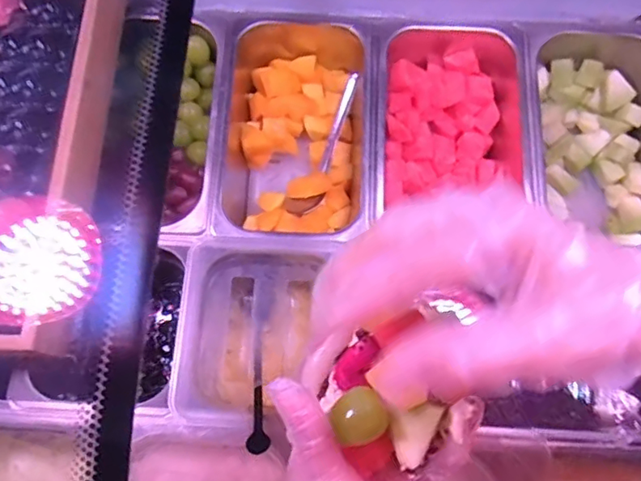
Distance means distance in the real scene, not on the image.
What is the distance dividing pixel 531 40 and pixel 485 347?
489 mm

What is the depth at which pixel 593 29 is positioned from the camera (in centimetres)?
61.5

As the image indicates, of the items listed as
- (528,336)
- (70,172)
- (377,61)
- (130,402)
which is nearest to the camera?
(528,336)

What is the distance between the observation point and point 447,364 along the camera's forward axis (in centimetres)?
21.5

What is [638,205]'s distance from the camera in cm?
61.3

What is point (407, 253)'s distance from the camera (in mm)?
239

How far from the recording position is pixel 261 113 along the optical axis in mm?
624

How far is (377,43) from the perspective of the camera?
58.7cm

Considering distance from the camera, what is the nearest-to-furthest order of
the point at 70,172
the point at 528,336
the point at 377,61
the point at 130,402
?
the point at 528,336
the point at 130,402
the point at 70,172
the point at 377,61

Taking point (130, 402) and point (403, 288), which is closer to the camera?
point (403, 288)

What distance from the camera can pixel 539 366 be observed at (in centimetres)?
21.3

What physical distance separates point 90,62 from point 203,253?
214mm

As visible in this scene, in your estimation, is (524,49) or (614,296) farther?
(524,49)

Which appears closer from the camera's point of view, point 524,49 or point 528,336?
point 528,336

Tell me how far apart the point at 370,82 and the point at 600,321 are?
0.422 meters

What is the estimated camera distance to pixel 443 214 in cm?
24.1

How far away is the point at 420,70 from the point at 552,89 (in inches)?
6.10

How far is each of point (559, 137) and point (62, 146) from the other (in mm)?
518

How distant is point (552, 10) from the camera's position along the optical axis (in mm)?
616

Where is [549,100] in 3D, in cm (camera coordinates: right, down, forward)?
(27.1, -16.5, 65.1)

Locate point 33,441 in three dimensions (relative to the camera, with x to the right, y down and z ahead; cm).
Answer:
(-28.4, 19.9, 54.4)

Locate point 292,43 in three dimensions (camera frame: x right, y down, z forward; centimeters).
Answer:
(-3.2, -22.9, 64.0)
